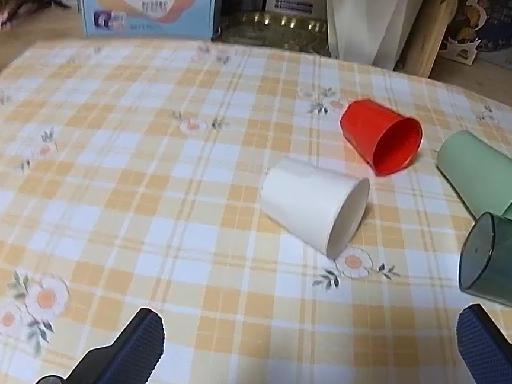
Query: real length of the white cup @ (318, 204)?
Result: Approximately 8.3 centimetres.
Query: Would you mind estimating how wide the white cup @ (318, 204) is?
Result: I'd say 5.3 centimetres.
